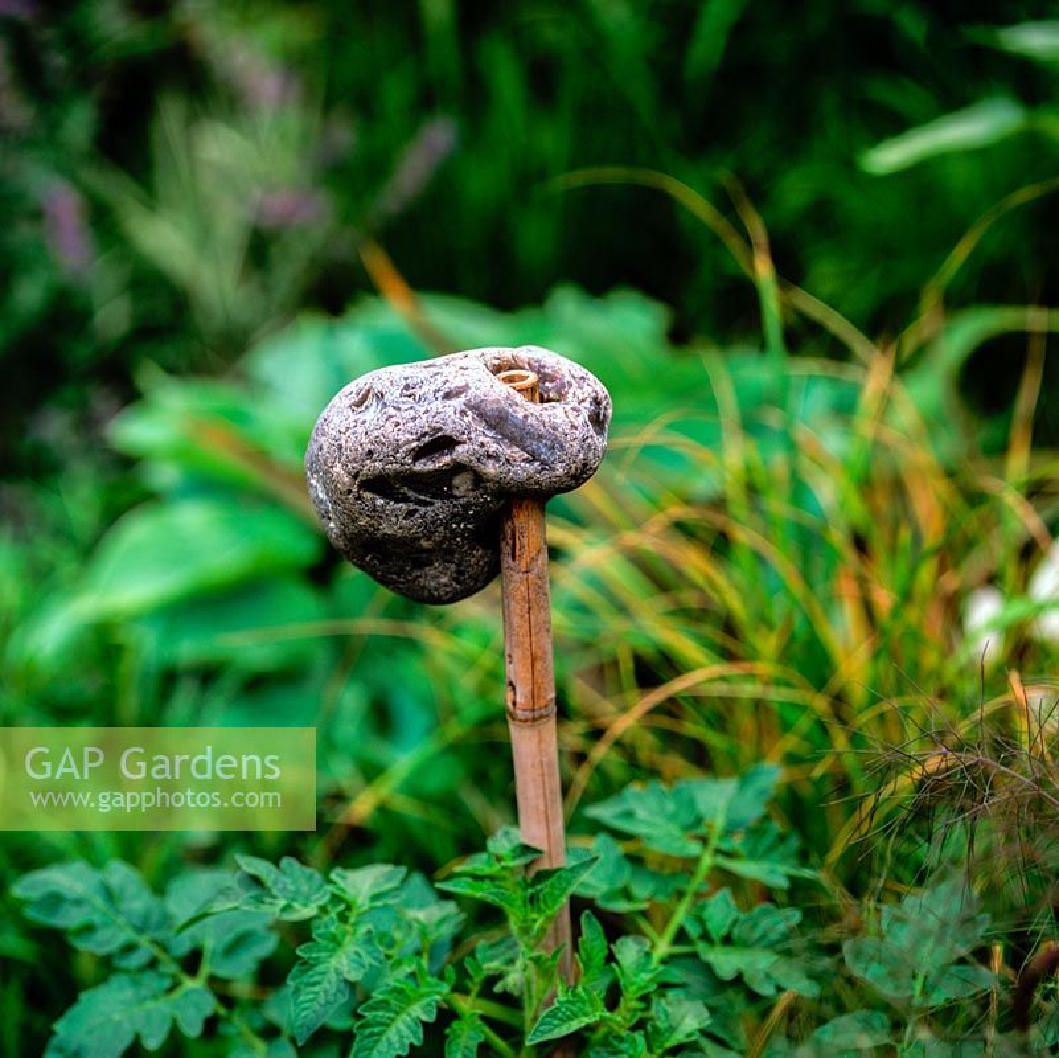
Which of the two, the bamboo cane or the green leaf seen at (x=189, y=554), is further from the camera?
the green leaf
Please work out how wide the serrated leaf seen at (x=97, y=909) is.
approx. 2.8 cm
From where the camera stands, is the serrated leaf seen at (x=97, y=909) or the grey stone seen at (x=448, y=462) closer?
the grey stone
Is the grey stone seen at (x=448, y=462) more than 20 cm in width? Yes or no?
no
